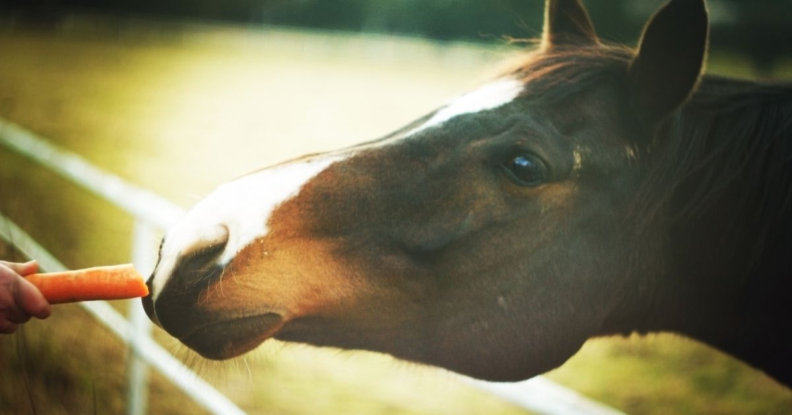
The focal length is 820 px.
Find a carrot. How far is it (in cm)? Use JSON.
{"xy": [91, 284], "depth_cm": 96.5}
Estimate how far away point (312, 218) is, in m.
0.93
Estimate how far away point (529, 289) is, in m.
0.98
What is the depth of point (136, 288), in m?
0.95
